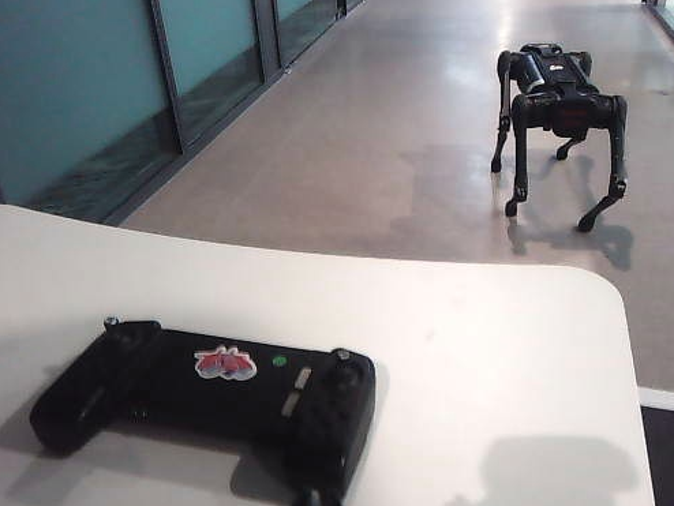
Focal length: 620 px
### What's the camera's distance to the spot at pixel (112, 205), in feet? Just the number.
6.9

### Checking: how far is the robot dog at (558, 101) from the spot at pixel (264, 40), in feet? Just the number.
6.2

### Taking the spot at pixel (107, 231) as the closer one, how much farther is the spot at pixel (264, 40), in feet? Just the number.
8.2

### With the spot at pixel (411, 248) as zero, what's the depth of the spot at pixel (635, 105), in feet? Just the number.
3.0

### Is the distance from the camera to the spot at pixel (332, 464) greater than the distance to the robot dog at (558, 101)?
nope

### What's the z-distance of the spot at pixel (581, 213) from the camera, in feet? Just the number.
6.7

